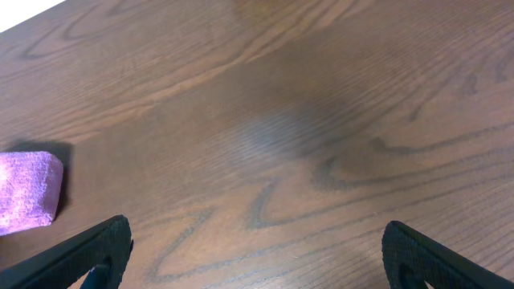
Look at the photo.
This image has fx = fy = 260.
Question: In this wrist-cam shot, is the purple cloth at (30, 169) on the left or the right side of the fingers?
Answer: Left.

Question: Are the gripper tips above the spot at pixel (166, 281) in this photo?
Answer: Yes.

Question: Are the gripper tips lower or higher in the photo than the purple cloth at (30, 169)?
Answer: Lower.

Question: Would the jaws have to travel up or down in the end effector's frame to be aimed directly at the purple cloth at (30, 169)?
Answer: Down.

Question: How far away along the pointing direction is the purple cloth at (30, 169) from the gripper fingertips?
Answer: 8.9 in.

